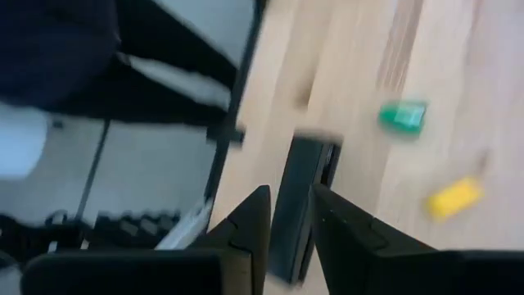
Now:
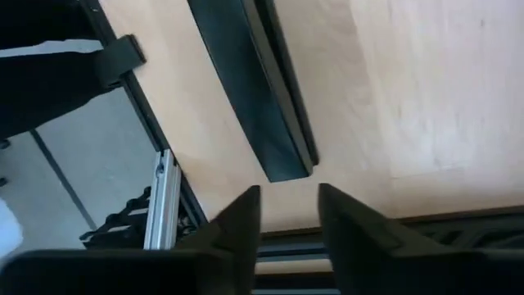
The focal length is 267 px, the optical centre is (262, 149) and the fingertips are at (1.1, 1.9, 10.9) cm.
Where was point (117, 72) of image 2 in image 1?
[220, 136]
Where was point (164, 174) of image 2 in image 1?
[198, 216]
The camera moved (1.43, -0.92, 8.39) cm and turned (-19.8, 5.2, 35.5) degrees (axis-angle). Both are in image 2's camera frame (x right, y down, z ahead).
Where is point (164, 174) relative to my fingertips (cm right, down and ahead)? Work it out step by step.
Same point in image 1: (198, 216)
Lens distortion: small
Without the rotation = (198, 216) rotated by (19.8, -5.2, -35.5) degrees = (199, 159)
Shift in x = 199 - 164 = 35 px
Pixels from centre = 199 - 262 = -63 px
Depth = (focal length * move right - pixels from centre * move ahead) / shift = (267 * 1.43 - (-63) * 8.39) / 35 = (381.81 - (-528.57)) / 35 = 910.38 / 35 = 26.0 cm
Right of the camera = (x - centre x) * depth / focal length = (164 - 262) * 26.0 / 267 = -9.5 cm
Down from the camera = (y - centre y) * depth / focal length = (174 - 149) * 26.0 / 267 = 2.4 cm
Offset = (right, down, depth) - fingertips = (-9.5, 2.4, 26.0) - (1.1, 1.9, 10.9) = (-10.6, 0.5, 15.1) cm
If I closed now, would that point be between the fingertips? no
